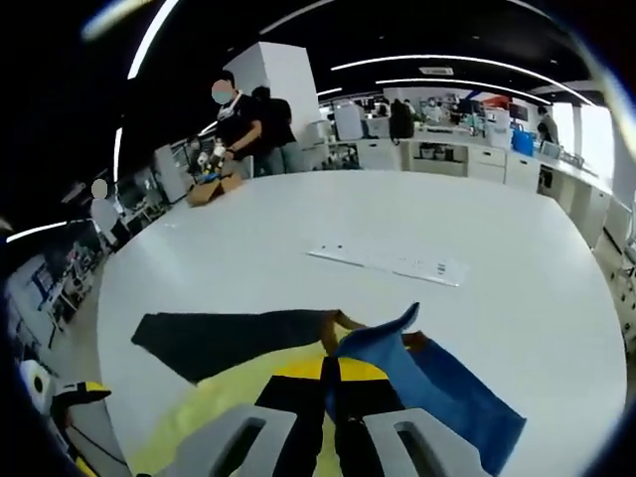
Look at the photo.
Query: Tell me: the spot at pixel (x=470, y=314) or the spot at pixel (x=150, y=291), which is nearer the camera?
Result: The spot at pixel (x=470, y=314).
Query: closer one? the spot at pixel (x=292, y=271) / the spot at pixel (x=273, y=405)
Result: The spot at pixel (x=273, y=405).
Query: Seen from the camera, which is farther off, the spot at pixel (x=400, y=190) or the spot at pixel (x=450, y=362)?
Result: The spot at pixel (x=400, y=190).
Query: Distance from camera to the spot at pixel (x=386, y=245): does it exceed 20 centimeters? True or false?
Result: True.
